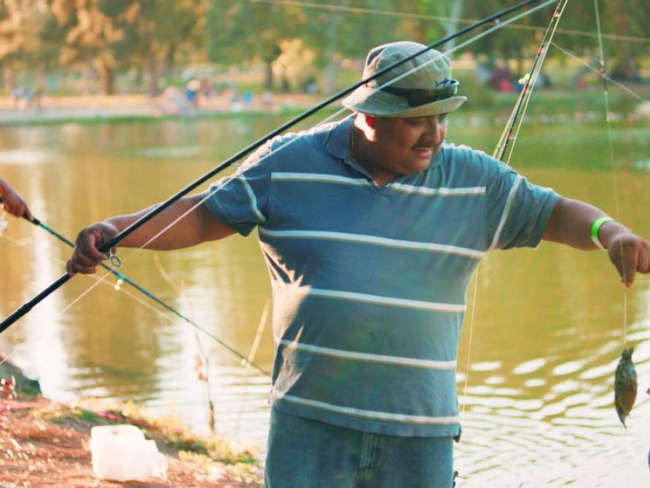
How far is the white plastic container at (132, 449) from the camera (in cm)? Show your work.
Edges: (91, 459), (167, 459)
True span ≈ 26.1 cm
Span in the image = 167 - 91 = 76 px
Focal length ≈ 1290 px
Distance = focal length · true span / span in the image = 1290 · 26.1 / 76 = 443.0 cm
